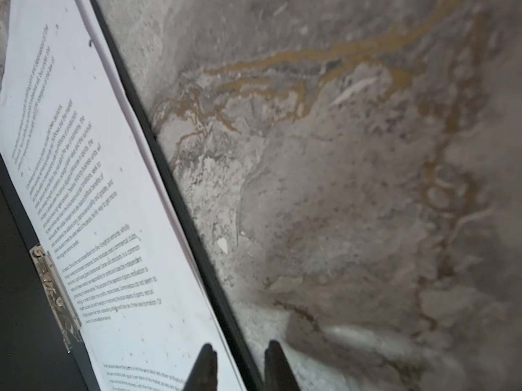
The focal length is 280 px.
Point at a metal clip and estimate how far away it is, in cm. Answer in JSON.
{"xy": [63, 312], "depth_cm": 25.8}
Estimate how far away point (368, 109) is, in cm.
6.3
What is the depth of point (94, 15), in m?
0.115
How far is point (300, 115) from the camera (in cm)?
7.4
